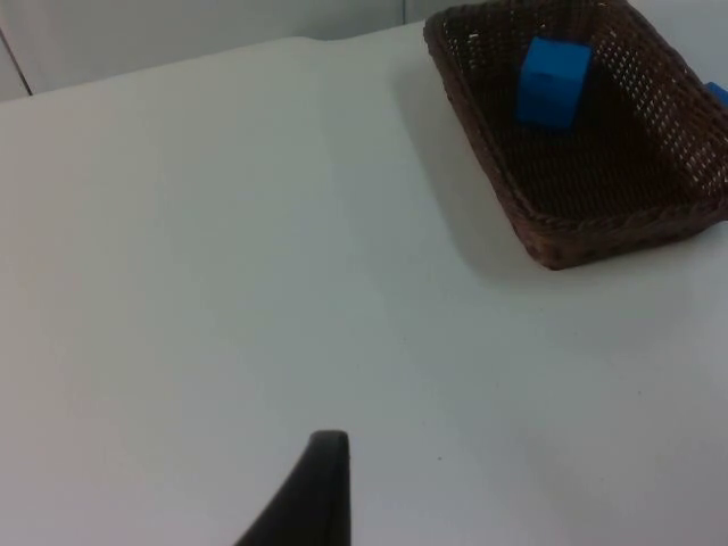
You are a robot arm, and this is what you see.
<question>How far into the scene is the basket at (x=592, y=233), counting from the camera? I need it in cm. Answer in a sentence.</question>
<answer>The range from the camera to the basket at (x=592, y=233) is 45.6 cm.</answer>
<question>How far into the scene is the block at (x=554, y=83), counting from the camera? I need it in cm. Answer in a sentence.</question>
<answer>The range from the camera to the block at (x=554, y=83) is 56.4 cm.</answer>
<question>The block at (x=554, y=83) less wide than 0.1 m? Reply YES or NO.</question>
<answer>YES</answer>
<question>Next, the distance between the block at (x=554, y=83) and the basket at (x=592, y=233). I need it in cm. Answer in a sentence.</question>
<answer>Going straight from the block at (x=554, y=83) to the basket at (x=592, y=233) covers 16.8 cm.</answer>
